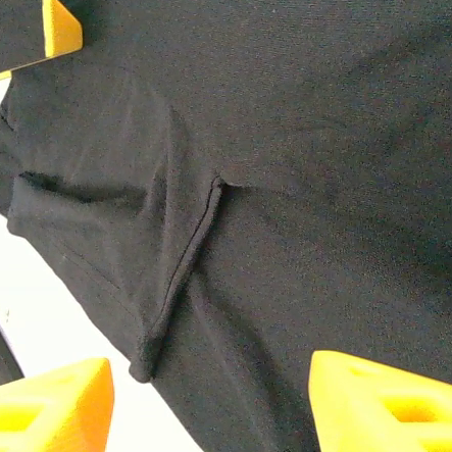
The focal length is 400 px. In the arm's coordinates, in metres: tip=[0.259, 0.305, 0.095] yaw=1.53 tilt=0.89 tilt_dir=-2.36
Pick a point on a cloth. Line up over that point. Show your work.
Cloth: pixel (338, 181)
Spot straight below the gripper: (347, 330)
Error right in the image ≈ 0.001 m
Error up in the image ≈ 0.057 m
Image right, in the arm's axes = (cos(yaw), sin(yaw)) = (cos(1.53), sin(1.53)) = (0.041, 0.999)
Image up, in the arm's axes = (-sin(yaw), cos(yaw)) = (-0.999, 0.041)
Move = error right * image right + error up * image up = 0.001 * (0.041, 0.999) + 0.057 * (-0.999, 0.041) = (-0.057, 0.003) m
New position = tip + move = (0.259, 0.305) + (-0.057, 0.003) = (0.202, 0.308) m
Distance to move = sqrt((-0.057)^2 + 0.003^2) = 0.057 m
Lined up before moving (within 0.02 m)? 0.057 >= 0.02, so no
